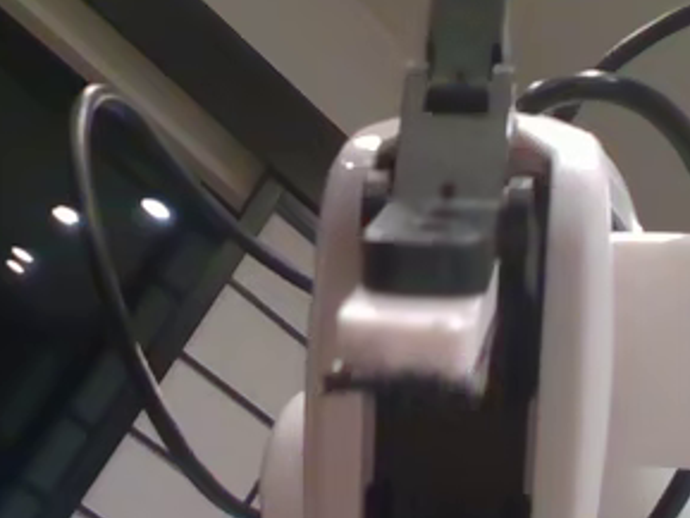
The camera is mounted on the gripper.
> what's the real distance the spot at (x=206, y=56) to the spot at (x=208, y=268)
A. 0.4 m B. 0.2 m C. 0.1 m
A.
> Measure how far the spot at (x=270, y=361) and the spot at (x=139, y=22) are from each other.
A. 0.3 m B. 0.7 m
B.
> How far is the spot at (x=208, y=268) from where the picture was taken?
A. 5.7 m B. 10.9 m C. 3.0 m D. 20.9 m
C.
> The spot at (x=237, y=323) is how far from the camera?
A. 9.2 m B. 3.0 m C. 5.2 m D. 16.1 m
B.
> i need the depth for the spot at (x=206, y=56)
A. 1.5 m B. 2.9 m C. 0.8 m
B.
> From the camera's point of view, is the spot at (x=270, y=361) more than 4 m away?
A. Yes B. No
B.
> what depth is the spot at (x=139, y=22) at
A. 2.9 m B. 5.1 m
A.
